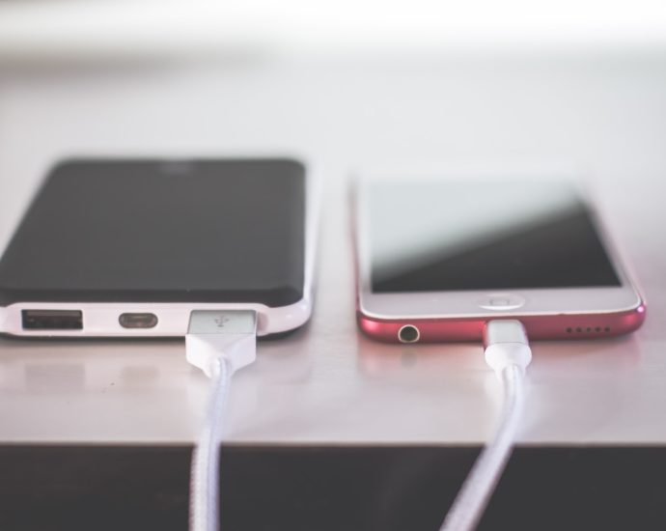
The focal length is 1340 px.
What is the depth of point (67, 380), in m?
0.27
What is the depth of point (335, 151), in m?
0.37
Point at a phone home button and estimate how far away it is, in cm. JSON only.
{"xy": [501, 302], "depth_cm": 27.5}
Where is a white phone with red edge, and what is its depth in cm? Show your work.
Location: (486, 260)
Edges: (356, 245), (634, 286)
Size in the image = sqrt((634 - 356)^2 + (286 - 245)^2) = 281 px
True size: about 6.1 cm
Depth = focal length * true size / size in the image = 1340 * 6.1 / 281 = 29.1 cm
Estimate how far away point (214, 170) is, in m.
0.32
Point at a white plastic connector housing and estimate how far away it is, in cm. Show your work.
Location: (221, 339)
Edges: (185, 348), (256, 330)
Size in the image = sqrt((256 - 185)^2 + (348 - 330)^2) = 73 px
True size: about 1.5 cm
Depth = focal length * true size / size in the image = 1340 * 1.5 / 73 = 27.5 cm
